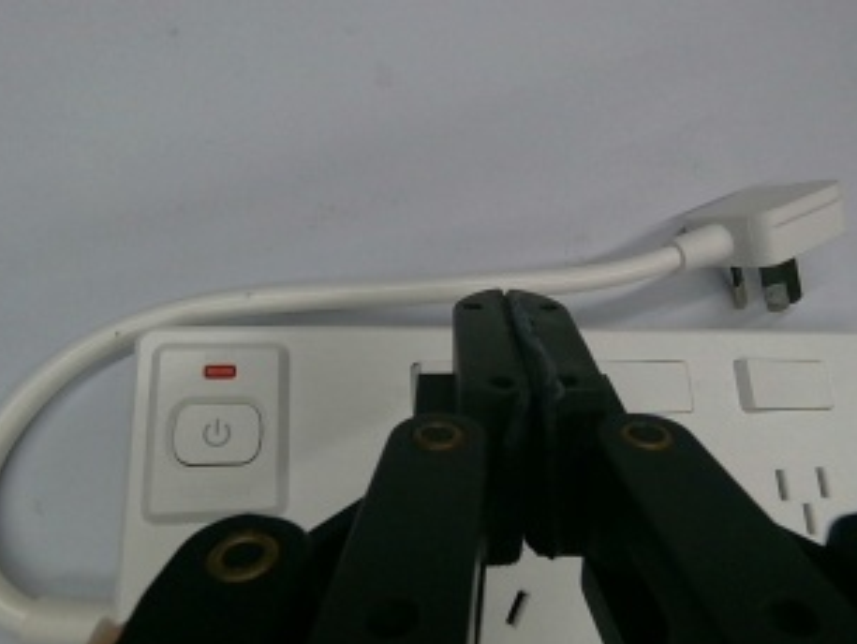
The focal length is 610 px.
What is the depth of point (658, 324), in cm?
19.2
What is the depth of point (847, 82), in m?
0.239
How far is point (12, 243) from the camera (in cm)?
15.8
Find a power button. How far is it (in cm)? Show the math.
Location: (220, 431)
Endpoints: (172, 434), (259, 434)
Span in the image = 259 − 172 = 87 px
True span ≈ 1.8 cm
Depth = focal length × true span ÷ span in the image = 610 × 1.8 ÷ 87 = 12.6 cm
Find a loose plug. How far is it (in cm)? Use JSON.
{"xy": [776, 234], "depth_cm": 16.9}
